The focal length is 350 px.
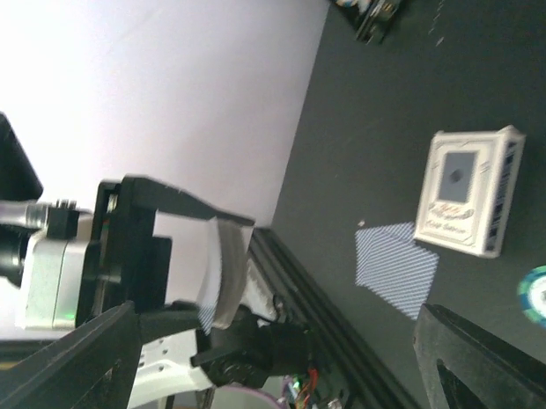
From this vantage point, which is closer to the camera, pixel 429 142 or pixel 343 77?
pixel 429 142

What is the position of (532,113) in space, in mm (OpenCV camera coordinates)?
(182, -63, 241)

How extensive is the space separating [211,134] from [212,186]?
0.102 meters

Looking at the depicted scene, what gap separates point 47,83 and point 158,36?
0.612 feet

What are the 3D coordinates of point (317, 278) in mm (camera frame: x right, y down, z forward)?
(61, 101, 474)

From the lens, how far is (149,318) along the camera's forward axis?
0.702 feet

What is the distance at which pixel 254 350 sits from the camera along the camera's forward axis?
38.5 cm

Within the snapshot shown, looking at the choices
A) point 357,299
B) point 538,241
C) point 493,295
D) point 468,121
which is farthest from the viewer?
point 357,299

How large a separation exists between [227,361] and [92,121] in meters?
0.603

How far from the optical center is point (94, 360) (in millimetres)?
74

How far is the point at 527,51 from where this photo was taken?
25.0 cm

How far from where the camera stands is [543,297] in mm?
218

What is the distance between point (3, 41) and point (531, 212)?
0.667m

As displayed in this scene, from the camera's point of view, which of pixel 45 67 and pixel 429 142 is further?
pixel 45 67

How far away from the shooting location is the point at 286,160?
0.698 m

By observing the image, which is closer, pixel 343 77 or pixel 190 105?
pixel 343 77

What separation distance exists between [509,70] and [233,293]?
0.261 metres

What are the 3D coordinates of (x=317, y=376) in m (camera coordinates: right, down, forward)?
(0.007, 0.029, 0.057)

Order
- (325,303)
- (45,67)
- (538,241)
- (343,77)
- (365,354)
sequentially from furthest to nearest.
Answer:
(45,67)
(343,77)
(325,303)
(365,354)
(538,241)

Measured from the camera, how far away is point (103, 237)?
22.1 cm

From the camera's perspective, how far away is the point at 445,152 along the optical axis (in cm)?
28.3

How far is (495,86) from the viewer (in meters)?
0.270

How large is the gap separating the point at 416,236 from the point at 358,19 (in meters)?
0.264
